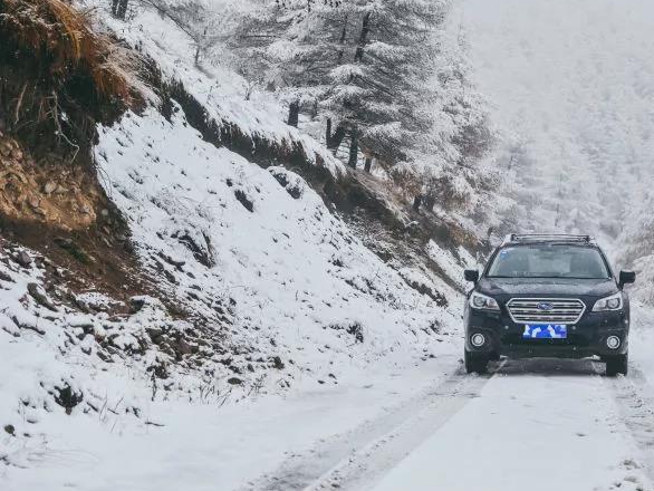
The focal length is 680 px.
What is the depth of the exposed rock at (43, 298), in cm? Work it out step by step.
Opposite edges: (30, 282), (54, 311)
Physical size ≈ 31.4 cm
Size in the image = √((54 - 30)² + (311 - 282)²) = 38 px
Distance from the camera = focal length · physical size / size in the image = 680 · 31.4 / 38 = 561.9 cm
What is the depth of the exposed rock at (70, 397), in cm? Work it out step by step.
Opposite edges: (55, 387), (76, 406)
Physical size ≈ 20.1 cm
Size in the image = √((76 - 55)² + (406 - 387)²) = 28 px
Distance from the camera = focal length · physical size / size in the image = 680 · 20.1 / 28 = 488.1 cm
